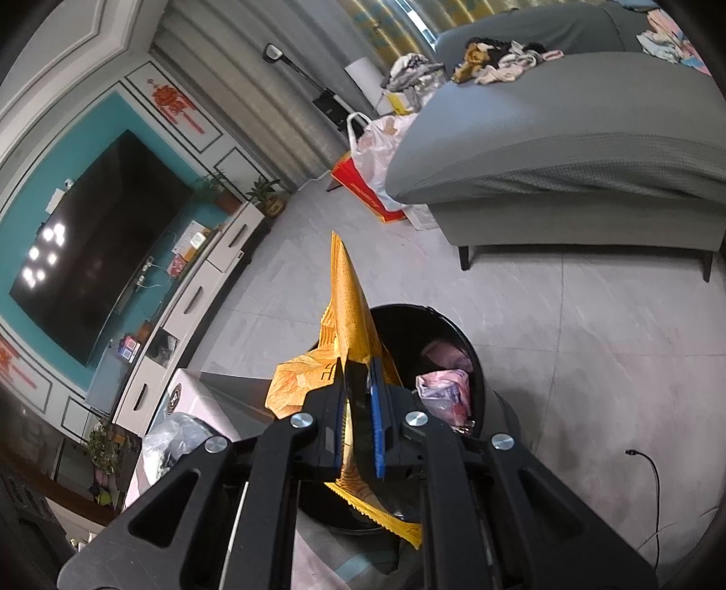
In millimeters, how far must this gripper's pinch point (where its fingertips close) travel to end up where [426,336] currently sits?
172

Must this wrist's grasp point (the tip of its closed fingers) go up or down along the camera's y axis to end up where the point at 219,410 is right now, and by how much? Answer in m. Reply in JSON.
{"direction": "down", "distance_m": 0.159}

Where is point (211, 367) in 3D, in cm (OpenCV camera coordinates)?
(-88.5, 43.1, 146.1)

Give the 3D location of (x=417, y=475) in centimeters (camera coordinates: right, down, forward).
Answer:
(1.6, 5.0, 6.5)

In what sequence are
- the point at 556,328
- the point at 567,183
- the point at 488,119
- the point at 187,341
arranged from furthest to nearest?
the point at 187,341 → the point at 556,328 → the point at 488,119 → the point at 567,183

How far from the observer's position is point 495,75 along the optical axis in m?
0.522

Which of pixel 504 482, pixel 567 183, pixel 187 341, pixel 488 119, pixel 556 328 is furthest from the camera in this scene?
pixel 187 341

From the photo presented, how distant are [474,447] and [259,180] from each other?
8.886 feet

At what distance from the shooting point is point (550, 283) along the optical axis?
58.7cm

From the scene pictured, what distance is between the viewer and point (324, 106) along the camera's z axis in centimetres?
139.8

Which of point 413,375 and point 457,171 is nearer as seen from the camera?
point 413,375

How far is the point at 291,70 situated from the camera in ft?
4.817

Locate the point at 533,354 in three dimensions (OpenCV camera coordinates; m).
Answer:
(0.387, 0.133, 0.525)

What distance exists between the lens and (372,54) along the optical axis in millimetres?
1205

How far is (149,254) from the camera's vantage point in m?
1.705

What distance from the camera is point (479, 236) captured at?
0.645 meters

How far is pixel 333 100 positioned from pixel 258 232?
126.0 centimetres

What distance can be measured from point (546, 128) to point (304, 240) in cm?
150.6

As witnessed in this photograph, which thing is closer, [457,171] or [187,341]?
[457,171]

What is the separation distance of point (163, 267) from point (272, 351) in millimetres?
1403

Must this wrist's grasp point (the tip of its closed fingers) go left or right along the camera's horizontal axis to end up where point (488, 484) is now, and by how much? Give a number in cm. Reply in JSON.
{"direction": "right", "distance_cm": 3.4}

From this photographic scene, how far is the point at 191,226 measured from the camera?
1.948 meters

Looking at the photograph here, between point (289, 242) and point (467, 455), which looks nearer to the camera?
point (467, 455)

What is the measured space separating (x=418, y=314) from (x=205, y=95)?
2.849m

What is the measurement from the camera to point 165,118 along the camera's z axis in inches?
64.41

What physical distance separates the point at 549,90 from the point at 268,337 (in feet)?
4.486

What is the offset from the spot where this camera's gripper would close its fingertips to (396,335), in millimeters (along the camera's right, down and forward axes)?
(40, 9, 181)
